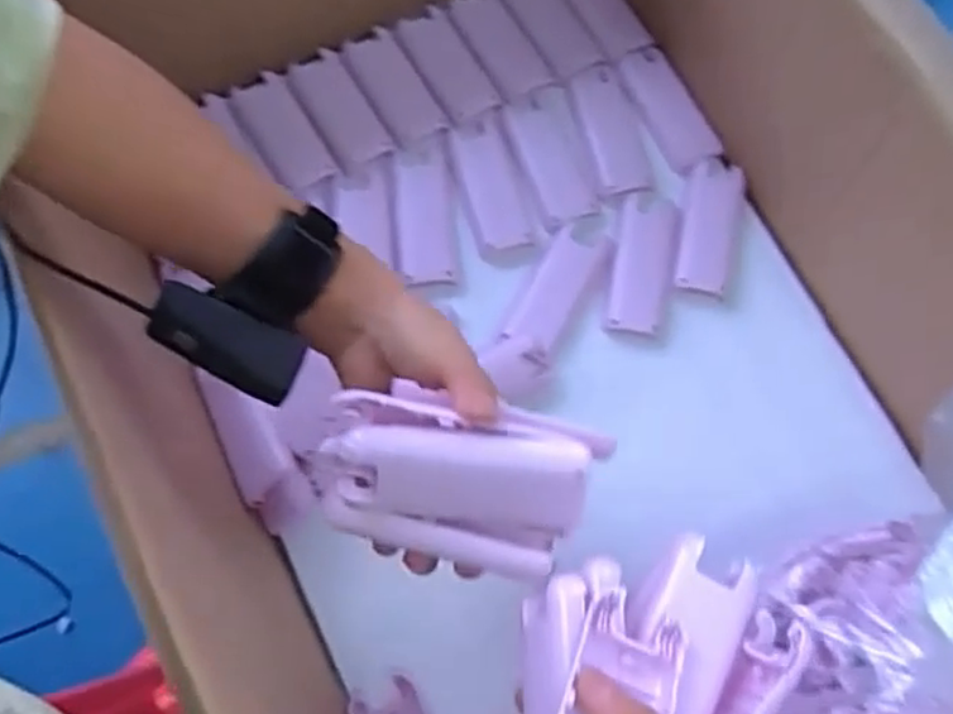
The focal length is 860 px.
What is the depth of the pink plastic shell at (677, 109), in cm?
64.9
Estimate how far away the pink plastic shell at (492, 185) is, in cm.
61.7
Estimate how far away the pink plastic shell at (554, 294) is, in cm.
59.8
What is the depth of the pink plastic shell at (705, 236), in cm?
61.4
